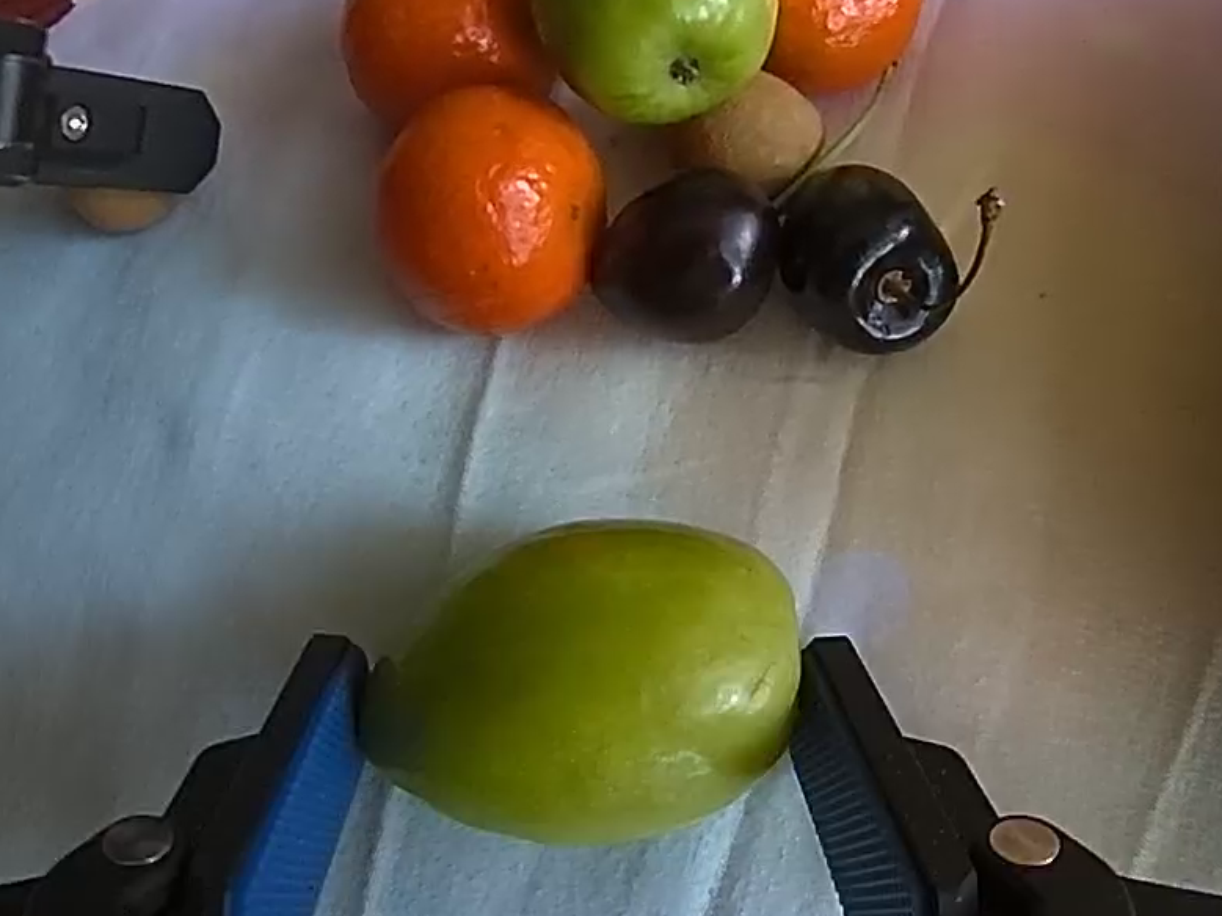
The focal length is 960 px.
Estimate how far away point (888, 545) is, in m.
0.131
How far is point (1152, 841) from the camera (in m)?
0.107
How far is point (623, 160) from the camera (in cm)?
15.4
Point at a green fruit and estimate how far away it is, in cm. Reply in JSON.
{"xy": [598, 686], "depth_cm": 9.9}
